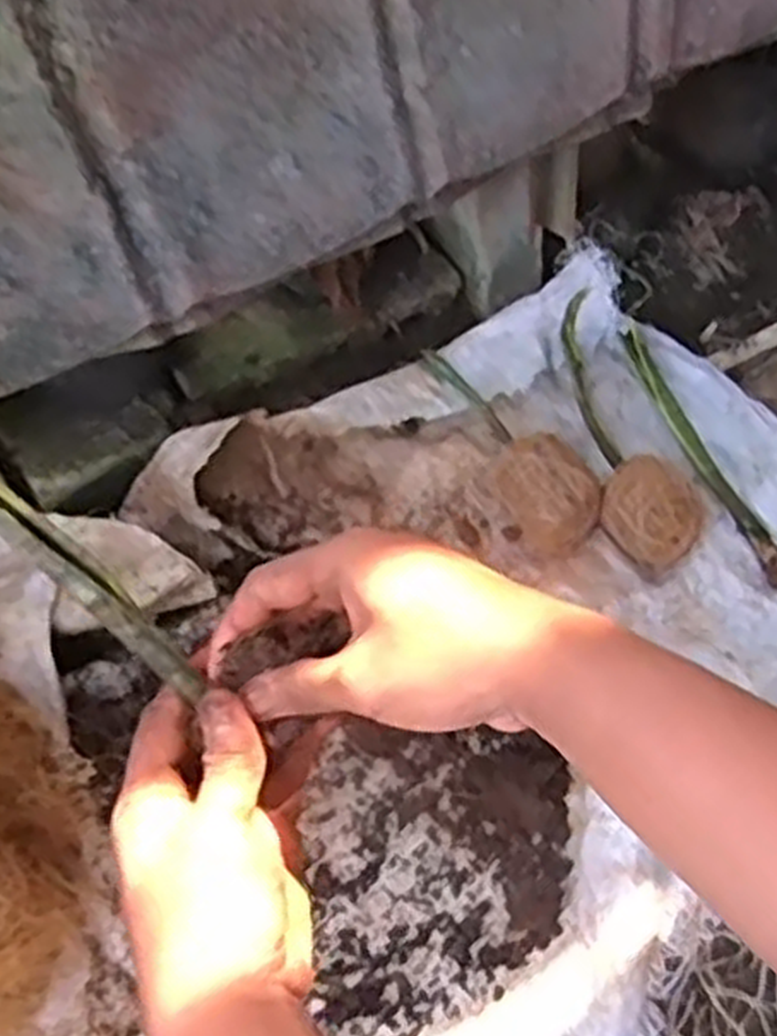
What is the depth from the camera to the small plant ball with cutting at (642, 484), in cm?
95.3
